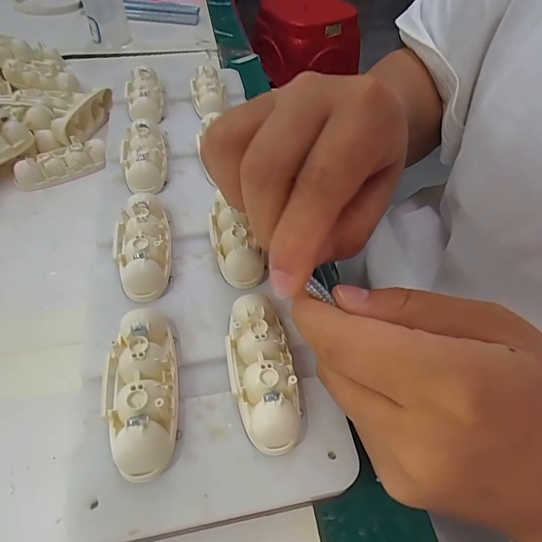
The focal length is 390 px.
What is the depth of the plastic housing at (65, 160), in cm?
25.8
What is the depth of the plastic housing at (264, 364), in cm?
15.1
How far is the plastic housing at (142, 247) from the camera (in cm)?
18.8
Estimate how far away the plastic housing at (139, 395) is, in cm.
14.3
